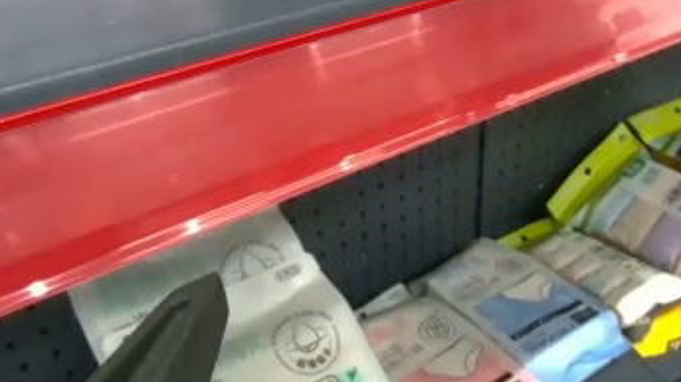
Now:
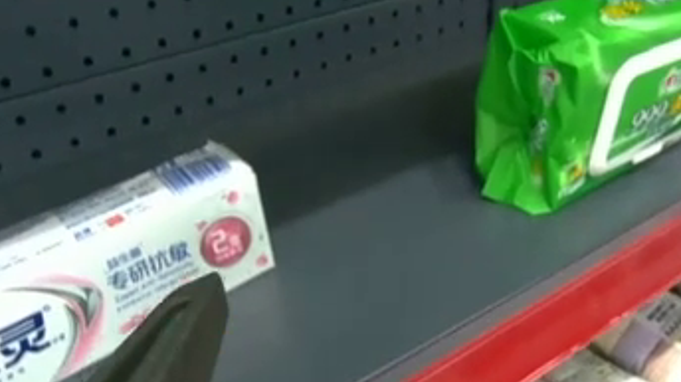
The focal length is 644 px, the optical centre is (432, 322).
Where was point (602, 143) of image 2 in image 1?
out of view
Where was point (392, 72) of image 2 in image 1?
out of view
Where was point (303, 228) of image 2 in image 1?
out of view
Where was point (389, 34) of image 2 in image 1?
out of view
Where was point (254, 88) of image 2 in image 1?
out of view
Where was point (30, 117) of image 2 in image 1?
out of view
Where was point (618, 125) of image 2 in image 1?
out of view
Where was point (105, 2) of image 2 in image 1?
out of view
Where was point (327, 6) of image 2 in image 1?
out of view
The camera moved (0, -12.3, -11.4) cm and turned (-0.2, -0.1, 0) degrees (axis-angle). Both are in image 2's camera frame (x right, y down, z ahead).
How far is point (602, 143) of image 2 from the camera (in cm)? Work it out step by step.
In image 1: out of view, so can't triangulate
Depth ≈ 37.5 cm
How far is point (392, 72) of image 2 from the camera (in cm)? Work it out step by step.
In image 1: out of view, so can't triangulate
Depth ≈ 57.2 cm
